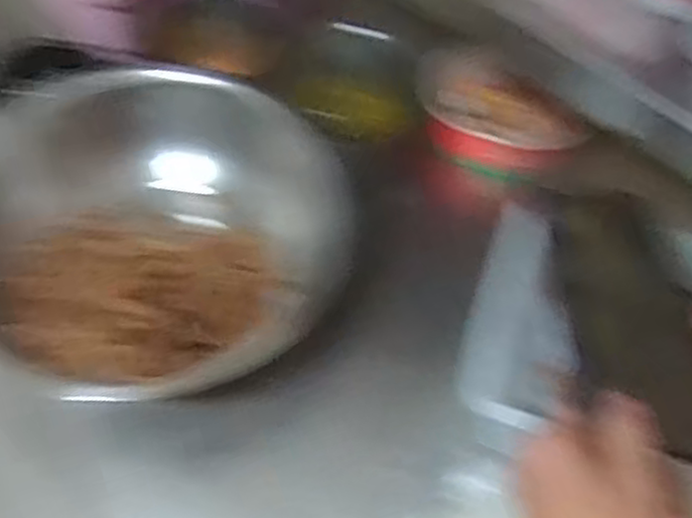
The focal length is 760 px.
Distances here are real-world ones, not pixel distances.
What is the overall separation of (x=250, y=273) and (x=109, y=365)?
176 millimetres

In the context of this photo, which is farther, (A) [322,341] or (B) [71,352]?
(A) [322,341]

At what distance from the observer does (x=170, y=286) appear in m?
0.737

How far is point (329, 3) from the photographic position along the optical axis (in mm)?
938

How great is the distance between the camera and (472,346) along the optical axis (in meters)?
0.657

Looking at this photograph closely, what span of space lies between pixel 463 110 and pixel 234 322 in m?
0.366

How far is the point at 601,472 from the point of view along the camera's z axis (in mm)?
392

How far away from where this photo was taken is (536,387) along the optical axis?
596mm

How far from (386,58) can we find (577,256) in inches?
18.78

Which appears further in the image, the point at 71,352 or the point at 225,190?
the point at 225,190

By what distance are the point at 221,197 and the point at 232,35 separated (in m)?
0.214

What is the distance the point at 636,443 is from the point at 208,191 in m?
0.517

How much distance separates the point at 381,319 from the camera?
72.8 centimetres

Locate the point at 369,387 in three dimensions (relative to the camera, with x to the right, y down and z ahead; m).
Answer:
(0.019, 0.127, 0.730)

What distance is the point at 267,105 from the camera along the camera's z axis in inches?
30.24

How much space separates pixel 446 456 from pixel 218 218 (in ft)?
1.142

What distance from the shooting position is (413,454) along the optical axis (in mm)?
707

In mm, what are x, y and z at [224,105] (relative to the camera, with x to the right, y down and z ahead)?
(-127, -153, 773)

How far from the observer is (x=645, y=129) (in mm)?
492

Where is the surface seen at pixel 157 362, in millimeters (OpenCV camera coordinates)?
(-171, 94, 662)
